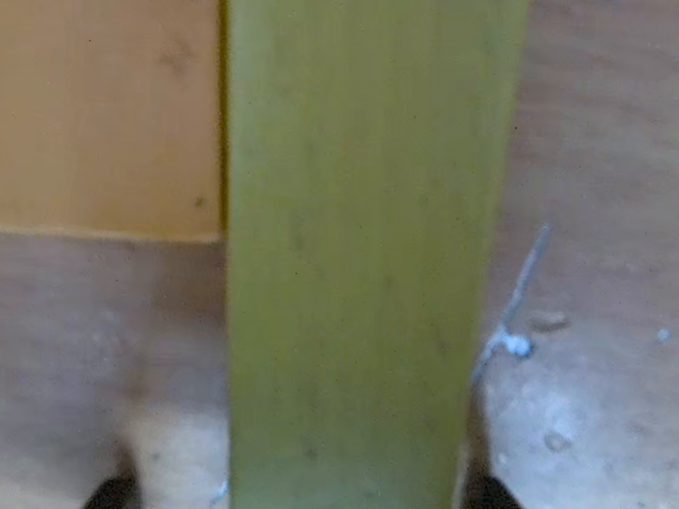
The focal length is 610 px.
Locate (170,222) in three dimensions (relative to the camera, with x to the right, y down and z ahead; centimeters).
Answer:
(-1.8, -0.3, 6.4)

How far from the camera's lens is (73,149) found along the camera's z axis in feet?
0.197

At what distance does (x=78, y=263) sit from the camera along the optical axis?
7.9 cm

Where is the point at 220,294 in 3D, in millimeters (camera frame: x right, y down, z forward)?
(-16, 5, 82)

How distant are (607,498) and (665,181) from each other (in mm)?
49

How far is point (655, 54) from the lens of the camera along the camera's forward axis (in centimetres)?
7.1

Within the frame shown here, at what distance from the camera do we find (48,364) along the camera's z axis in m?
0.085

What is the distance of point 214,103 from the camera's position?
0.059 meters

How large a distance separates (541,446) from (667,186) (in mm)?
40

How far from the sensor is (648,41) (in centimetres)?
7.0

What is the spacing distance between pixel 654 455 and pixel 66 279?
8.7 cm

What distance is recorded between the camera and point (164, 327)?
0.084 metres

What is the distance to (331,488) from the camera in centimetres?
7.9

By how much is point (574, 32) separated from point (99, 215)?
5.6 cm

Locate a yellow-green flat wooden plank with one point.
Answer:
(368, 228)

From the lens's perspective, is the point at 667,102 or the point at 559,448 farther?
the point at 559,448
